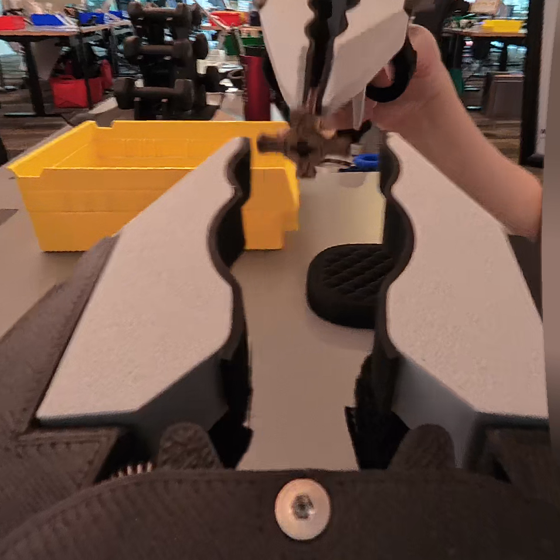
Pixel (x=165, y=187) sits 49.0 cm from the camera.
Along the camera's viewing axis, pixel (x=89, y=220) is 51.8 cm out.
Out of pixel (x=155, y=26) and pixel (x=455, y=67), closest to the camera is pixel (x=155, y=26).
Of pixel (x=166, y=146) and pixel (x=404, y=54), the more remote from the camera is pixel (x=166, y=146).
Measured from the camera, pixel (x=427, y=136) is 32.2 cm away.
